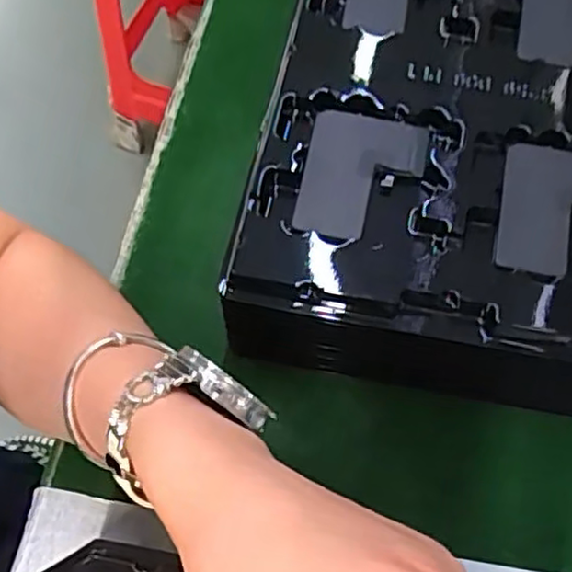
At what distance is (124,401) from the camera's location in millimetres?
250

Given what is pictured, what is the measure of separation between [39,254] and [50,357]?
0.201 ft

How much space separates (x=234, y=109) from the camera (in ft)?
1.589

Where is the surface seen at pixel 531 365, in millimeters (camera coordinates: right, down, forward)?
(122, 41, 328)

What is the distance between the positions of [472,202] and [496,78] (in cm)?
8.2

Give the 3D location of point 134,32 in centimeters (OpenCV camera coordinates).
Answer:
(-32.2, -52.6, 161.7)

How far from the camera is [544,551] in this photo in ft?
1.074

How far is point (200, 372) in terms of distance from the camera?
25.5 cm

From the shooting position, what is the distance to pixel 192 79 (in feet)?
1.665

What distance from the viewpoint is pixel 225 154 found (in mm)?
456

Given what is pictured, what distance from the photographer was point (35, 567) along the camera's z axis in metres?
0.326

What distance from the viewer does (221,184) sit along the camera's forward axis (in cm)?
44.0

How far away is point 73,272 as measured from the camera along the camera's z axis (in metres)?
0.353

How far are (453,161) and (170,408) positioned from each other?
0.207 metres

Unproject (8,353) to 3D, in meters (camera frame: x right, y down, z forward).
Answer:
(-0.128, 0.034, 0.321)
